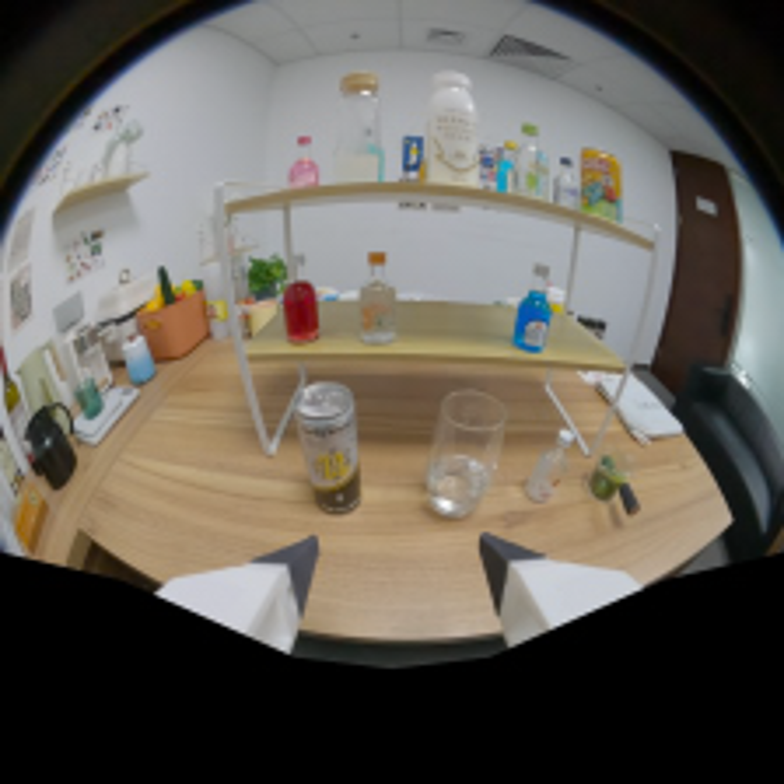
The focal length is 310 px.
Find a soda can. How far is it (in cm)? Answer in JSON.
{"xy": [323, 411], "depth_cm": 25.6}
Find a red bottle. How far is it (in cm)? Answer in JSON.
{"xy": [299, 309], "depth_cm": 30.7}
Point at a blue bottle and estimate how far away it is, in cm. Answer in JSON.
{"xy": [533, 327], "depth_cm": 30.4}
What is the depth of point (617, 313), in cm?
202.5
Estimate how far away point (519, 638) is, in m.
0.07
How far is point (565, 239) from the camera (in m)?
1.75
